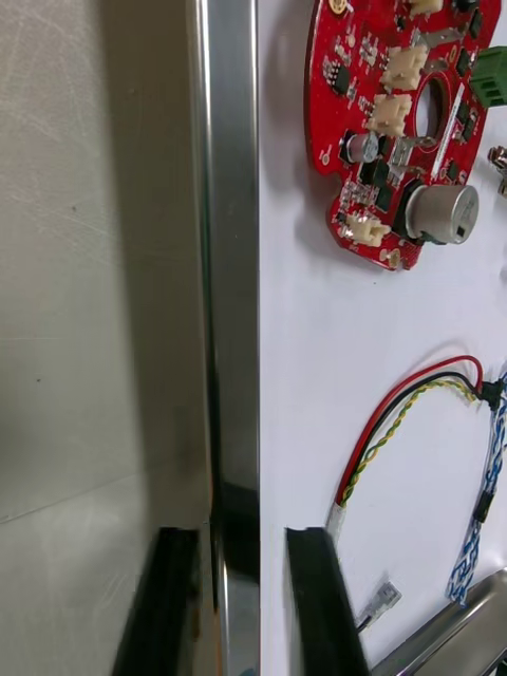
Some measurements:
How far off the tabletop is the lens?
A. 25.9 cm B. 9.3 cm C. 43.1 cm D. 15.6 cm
B

